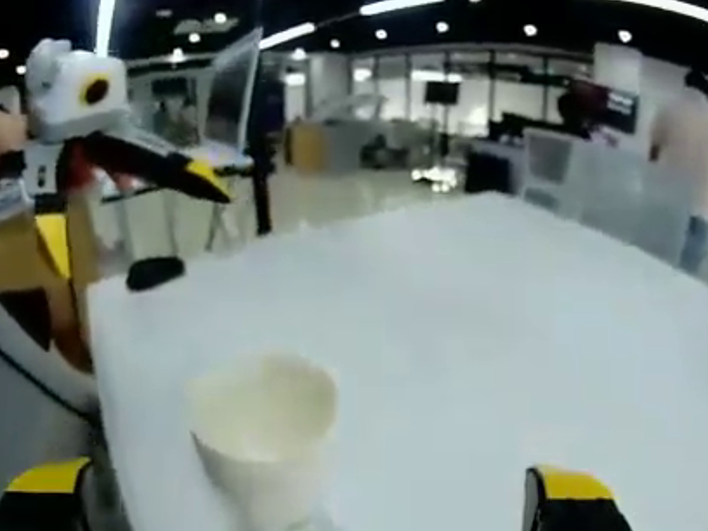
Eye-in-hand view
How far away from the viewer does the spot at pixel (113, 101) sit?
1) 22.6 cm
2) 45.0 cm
1) 22.6 cm
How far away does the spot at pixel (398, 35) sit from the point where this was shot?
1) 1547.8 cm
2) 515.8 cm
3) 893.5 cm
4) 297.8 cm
2) 515.8 cm
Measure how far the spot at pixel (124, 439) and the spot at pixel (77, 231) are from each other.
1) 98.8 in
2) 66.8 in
2) 66.8 in
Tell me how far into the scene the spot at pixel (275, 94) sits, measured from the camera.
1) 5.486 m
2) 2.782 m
1) 5.486 m
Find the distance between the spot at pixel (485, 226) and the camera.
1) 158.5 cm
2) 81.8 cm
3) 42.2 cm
2) 81.8 cm
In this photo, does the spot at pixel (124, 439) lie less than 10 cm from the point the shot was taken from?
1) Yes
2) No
2) No
